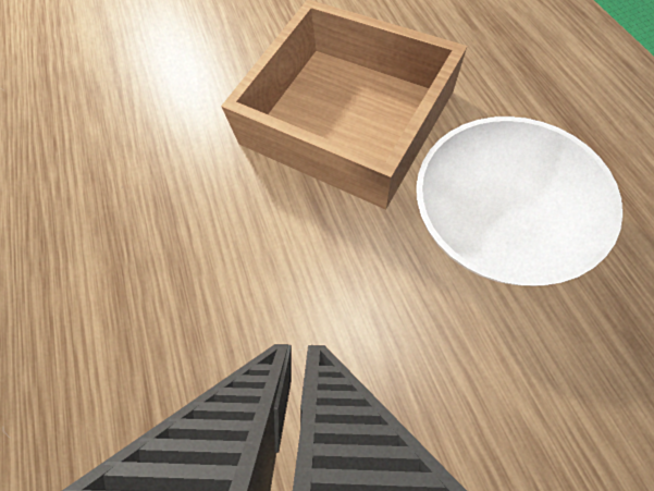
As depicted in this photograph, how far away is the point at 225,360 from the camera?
8.31 inches

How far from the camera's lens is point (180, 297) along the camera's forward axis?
8.98 inches

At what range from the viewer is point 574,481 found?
17.8cm

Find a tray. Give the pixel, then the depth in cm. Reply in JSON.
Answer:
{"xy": [345, 99], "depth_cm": 27.6}

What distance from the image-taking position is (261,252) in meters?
0.236

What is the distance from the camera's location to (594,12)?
0.294m

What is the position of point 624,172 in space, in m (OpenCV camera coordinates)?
(0.187, -0.046, 0.239)

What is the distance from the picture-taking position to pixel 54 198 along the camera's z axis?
265 mm

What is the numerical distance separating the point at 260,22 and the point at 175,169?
6.20 inches

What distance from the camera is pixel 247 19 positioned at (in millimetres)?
324

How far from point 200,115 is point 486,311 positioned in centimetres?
24.5

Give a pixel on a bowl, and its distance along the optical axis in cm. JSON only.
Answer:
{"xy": [519, 201], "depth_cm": 23.2}

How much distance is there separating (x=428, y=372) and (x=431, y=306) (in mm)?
37

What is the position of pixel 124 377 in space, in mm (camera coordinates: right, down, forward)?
(-119, 77, 212)

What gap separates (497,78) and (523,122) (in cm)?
7.4

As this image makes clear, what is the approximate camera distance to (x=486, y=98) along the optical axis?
0.270m
